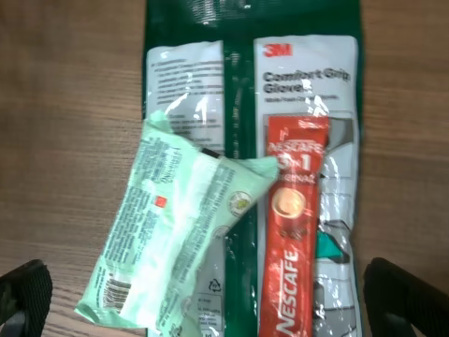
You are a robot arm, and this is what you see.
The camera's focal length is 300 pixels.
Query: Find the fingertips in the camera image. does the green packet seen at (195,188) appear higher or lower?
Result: higher
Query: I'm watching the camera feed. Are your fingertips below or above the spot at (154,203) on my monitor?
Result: below
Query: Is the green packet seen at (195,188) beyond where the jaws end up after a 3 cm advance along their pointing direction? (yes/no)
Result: yes
